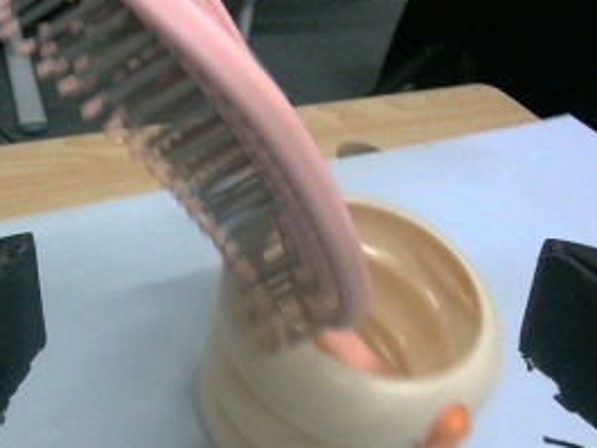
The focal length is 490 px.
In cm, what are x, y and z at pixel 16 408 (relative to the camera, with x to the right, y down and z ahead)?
(-12.5, 8.2, 20.0)

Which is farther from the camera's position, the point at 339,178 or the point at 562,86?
the point at 562,86

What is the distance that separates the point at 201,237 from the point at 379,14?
2238mm

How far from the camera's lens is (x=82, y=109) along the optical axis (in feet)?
4.389

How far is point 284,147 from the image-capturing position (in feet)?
0.270

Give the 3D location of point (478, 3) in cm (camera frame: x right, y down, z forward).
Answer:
(42.7, -53.0, 124.8)

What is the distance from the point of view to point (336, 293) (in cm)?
11.4

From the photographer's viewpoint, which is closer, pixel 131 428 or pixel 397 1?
pixel 131 428

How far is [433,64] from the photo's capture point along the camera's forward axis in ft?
4.622

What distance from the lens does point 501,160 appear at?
0.441 m

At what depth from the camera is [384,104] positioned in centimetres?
50.6

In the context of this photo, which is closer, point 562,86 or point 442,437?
point 442,437

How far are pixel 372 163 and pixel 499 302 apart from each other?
5.51 inches

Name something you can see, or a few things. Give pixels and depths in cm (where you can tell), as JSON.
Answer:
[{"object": "cup", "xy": [357, 408], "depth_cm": 14.6}, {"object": "brush", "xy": [233, 149]}]

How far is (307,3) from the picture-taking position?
7.248ft

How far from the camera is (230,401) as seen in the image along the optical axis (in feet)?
0.585

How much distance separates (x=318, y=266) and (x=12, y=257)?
6.1 cm

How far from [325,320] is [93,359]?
0.152 metres
